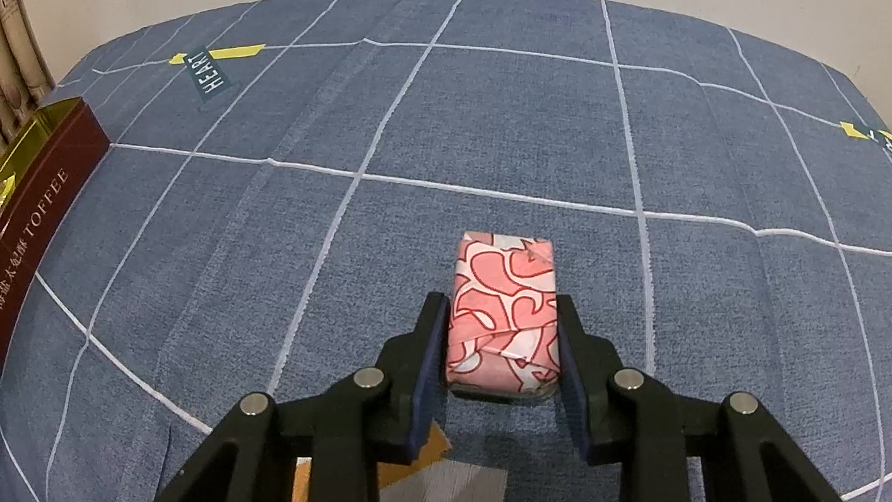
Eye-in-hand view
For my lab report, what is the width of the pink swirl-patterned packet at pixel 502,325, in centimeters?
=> 3cm
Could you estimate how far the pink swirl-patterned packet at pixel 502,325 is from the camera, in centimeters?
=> 10cm
